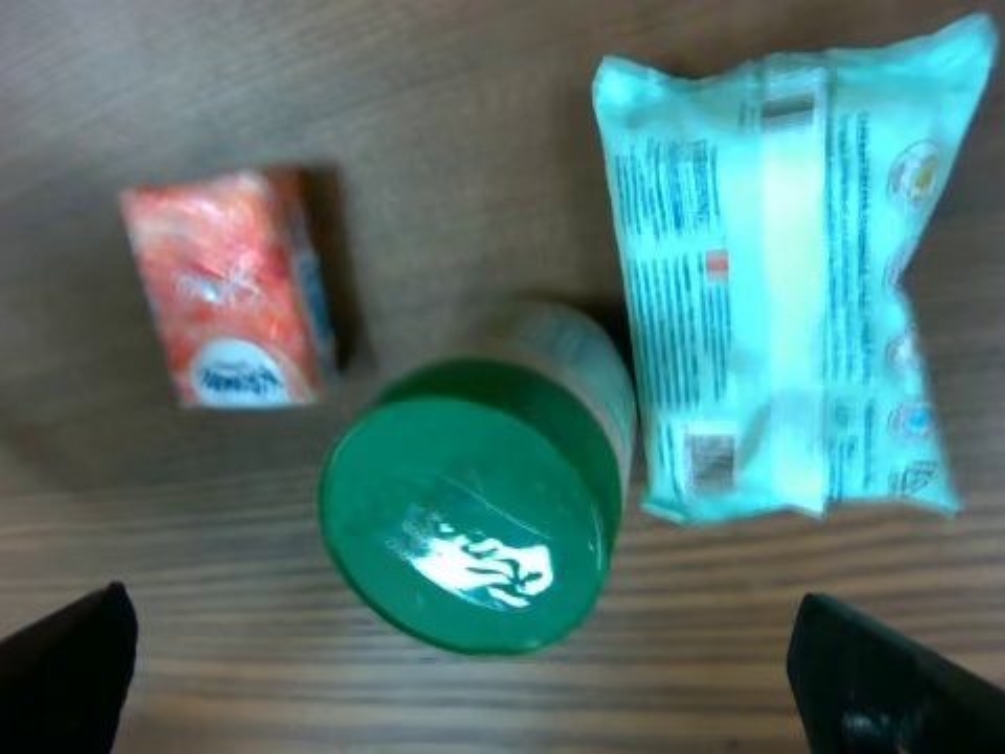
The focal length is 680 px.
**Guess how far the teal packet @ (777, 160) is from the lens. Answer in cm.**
14.6 cm

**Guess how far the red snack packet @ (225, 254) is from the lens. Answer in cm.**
20.5 cm

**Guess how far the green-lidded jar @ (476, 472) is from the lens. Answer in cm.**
13.8 cm

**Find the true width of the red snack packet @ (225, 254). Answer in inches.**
2.2 in

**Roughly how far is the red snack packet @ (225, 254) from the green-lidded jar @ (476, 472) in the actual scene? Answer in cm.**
11.5 cm

